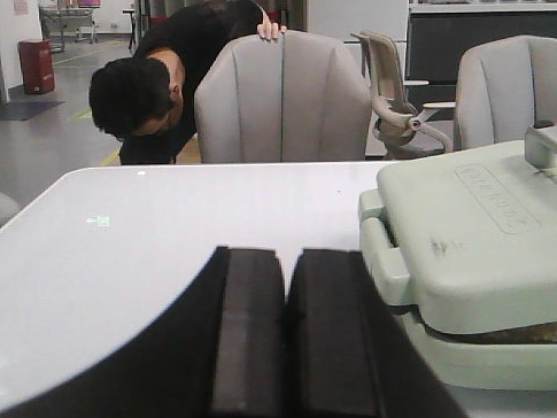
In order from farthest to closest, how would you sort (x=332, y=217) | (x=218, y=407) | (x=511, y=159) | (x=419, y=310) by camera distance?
1. (x=332, y=217)
2. (x=511, y=159)
3. (x=419, y=310)
4. (x=218, y=407)

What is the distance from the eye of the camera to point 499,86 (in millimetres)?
1249

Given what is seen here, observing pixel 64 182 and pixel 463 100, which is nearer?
pixel 64 182

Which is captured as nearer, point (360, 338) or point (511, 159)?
point (360, 338)

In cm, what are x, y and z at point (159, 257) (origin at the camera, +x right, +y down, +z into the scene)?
(-12.9, 5.2, 62.2)

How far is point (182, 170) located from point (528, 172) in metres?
0.563

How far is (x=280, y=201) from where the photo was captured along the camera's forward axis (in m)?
0.770

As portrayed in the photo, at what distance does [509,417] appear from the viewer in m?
0.388

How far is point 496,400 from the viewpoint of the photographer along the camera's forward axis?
15.88 inches

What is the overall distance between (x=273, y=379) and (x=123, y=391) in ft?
0.060

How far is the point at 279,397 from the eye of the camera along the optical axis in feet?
0.226

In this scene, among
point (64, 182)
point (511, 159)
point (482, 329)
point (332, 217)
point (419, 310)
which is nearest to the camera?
point (482, 329)

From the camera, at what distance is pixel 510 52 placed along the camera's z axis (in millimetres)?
1257

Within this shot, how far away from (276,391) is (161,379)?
1.4 centimetres

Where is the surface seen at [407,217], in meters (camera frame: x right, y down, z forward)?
(0.103, 0.007, 0.455)

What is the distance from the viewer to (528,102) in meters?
1.272

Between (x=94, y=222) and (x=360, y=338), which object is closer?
(x=360, y=338)

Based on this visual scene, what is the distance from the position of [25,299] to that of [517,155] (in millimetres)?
474

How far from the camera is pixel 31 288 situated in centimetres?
56.6

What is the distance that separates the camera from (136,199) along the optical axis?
788 millimetres

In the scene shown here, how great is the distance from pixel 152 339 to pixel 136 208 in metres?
0.702

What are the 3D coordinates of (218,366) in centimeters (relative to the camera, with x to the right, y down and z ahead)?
(-0.8, 2.0, 7.4)

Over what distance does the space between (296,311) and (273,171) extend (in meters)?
0.810
